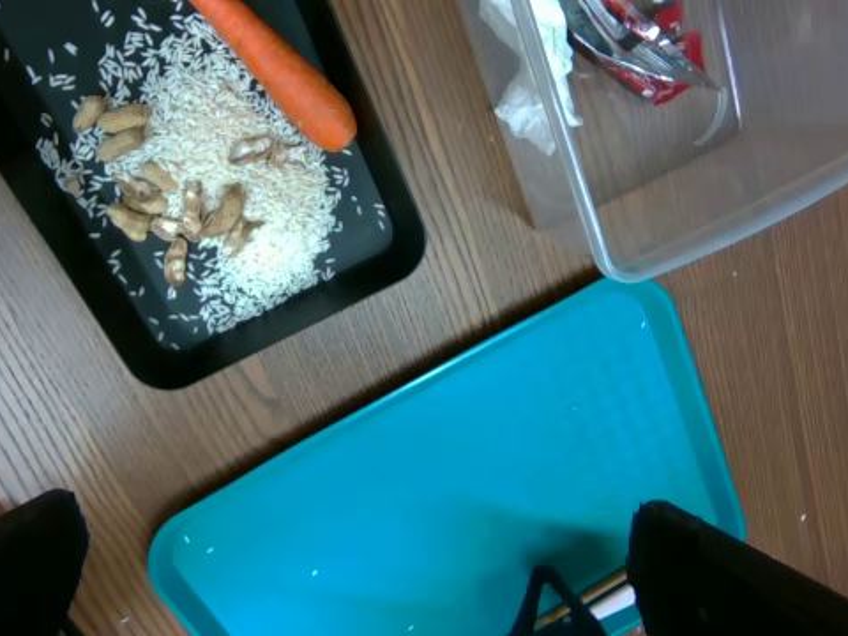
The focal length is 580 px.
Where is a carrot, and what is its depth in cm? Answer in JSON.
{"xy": [308, 98], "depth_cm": 31.0}
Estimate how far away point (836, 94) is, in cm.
31.8
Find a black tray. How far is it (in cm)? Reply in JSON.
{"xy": [174, 354], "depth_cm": 36.0}
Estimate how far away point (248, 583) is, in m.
0.42
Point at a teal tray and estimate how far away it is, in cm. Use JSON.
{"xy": [481, 479], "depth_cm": 42.8}
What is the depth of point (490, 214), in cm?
37.3
